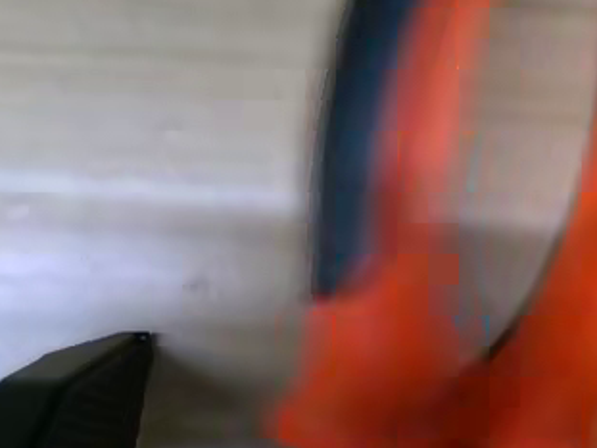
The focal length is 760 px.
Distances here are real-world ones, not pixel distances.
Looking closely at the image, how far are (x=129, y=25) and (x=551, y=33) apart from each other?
0.06 metres

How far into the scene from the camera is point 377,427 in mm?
84

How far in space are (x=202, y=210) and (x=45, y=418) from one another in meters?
0.04

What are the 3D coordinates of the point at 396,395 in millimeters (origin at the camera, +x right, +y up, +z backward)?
(11, -19, -84)

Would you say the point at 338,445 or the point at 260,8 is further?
the point at 260,8

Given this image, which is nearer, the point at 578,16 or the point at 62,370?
the point at 62,370

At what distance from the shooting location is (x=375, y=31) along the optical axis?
3.53 inches

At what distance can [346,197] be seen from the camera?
0.283ft

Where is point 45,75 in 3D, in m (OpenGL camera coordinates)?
(-0.035, 0.020, -0.108)

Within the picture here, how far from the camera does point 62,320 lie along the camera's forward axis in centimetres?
10.4

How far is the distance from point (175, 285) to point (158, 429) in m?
0.02

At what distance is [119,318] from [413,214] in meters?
0.04

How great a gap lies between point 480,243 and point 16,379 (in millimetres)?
61

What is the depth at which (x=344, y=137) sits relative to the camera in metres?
0.09

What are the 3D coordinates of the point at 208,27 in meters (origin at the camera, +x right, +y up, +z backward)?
(-0.013, 0.027, -0.108)

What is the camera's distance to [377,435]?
0.08 m

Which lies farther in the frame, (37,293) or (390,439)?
(37,293)

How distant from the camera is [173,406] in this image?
0.10m

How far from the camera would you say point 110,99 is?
10.8 centimetres

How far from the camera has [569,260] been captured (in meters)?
0.10
